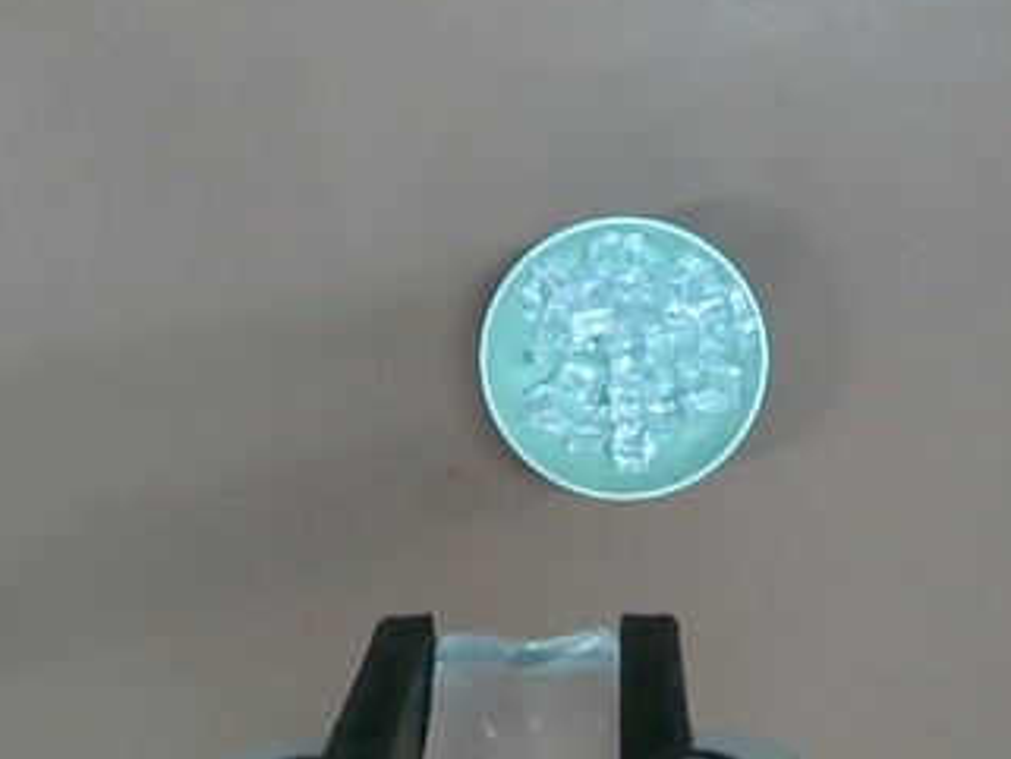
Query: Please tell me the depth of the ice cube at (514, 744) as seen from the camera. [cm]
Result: 15 cm
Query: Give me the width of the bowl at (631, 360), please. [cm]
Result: 14 cm
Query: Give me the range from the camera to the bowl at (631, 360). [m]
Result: 0.59 m
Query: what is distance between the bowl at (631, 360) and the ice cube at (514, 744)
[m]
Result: 0.44 m
